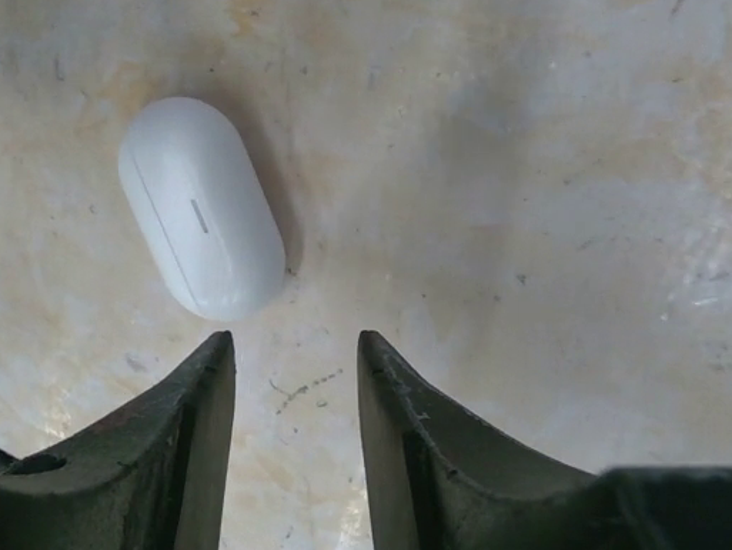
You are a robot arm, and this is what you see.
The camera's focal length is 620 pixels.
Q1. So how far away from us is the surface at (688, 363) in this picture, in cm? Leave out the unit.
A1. 17

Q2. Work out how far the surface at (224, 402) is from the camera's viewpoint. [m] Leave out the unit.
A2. 0.12

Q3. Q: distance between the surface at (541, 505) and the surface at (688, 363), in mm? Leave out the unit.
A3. 142

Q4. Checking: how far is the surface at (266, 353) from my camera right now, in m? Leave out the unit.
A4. 0.21

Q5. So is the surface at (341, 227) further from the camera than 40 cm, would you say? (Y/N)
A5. N

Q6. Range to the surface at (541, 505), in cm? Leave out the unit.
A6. 4

